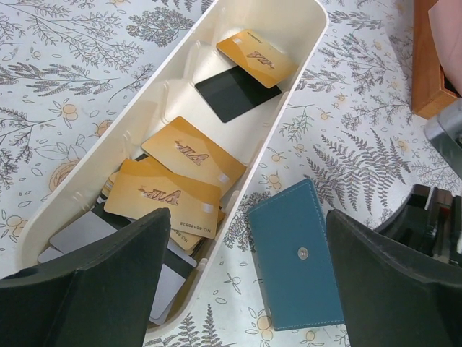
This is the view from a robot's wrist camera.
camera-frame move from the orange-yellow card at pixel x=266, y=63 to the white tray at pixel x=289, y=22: 0.03 meters right, 0.05 meters up and 0.00 meters back
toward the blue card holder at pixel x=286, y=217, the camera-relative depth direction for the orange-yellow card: closer
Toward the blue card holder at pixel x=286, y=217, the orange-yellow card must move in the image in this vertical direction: down.
